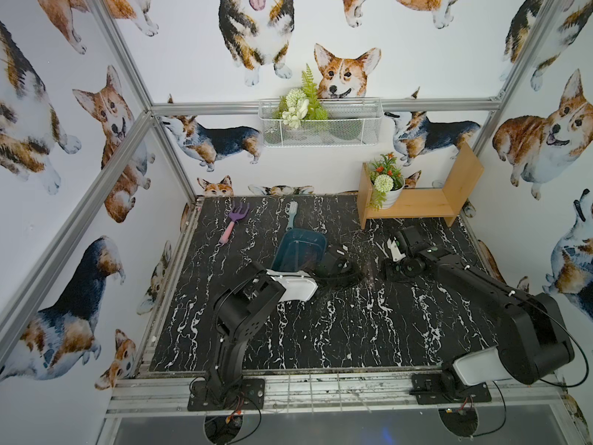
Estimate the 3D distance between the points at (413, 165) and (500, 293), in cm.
77.1
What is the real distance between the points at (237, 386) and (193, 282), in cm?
43.5
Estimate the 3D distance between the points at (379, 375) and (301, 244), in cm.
50.4
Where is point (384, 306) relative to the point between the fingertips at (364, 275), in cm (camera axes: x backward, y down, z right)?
1.6, 9.9, 6.3
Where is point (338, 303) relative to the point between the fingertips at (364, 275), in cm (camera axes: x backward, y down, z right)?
0.4, 9.3, -8.9
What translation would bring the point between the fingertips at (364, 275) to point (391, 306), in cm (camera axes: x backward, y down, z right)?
1.1, 9.8, 8.7
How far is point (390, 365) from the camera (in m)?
0.803
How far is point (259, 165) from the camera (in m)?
1.140
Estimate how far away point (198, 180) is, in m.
1.207
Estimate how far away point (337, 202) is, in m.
1.225
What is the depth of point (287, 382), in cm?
77.7
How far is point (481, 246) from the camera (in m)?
1.123
